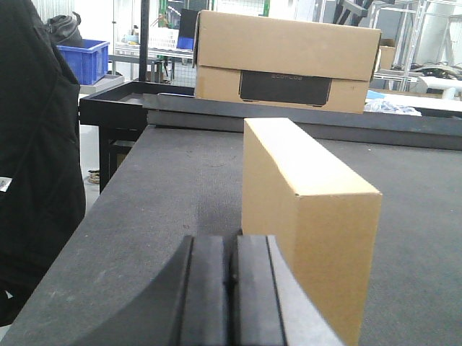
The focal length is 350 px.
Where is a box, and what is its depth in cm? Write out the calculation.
Location: (262, 60)
Edge pixels: (195, 53), (372, 72)
Span in the image = sqrt((372 - 195)^2 + (72 - 53)^2) = 178 px
Actual span: about 46.8 cm
Distance = focal length * actual span / span in the image = 350 * 46.8 / 178 = 92.0 cm
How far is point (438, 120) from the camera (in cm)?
95.0
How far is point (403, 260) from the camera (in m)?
0.428
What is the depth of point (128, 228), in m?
0.446
